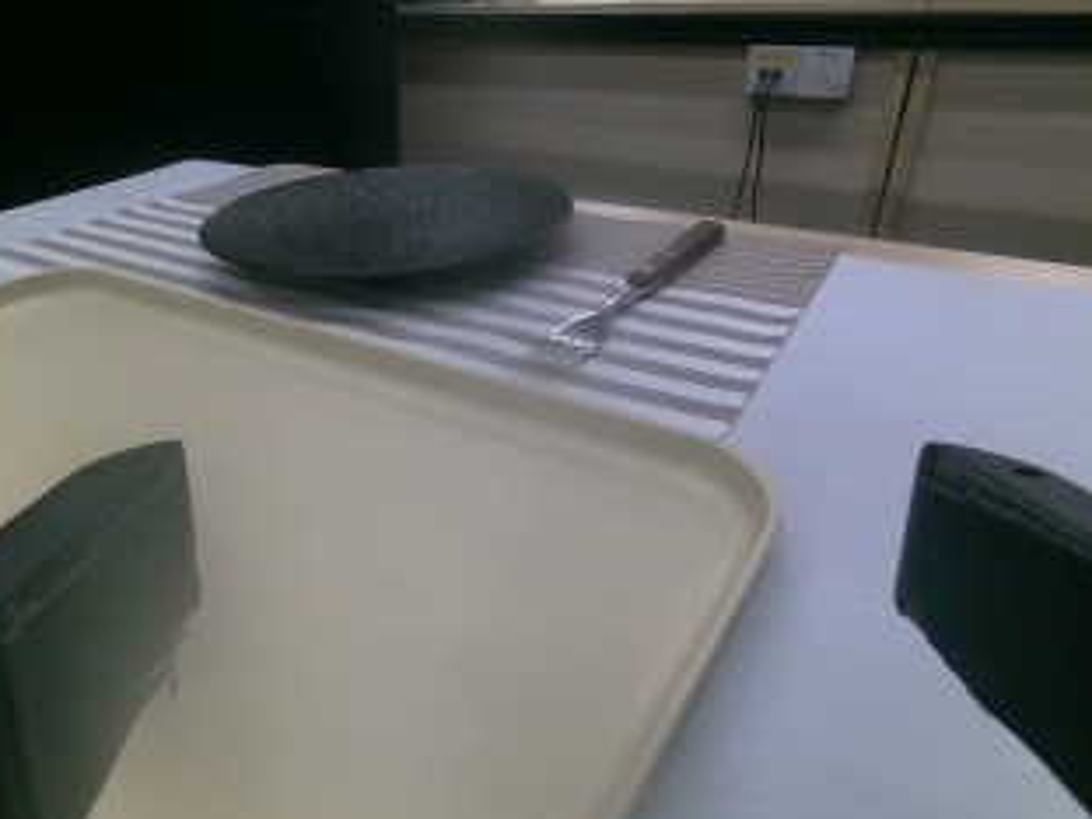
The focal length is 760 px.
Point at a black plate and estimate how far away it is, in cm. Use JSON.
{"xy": [397, 222], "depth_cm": 45.8}
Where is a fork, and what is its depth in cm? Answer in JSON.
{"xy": [582, 334], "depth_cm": 32.8}
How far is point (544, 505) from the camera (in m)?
0.224
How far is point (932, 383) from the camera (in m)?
0.281
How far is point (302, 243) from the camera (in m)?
0.432
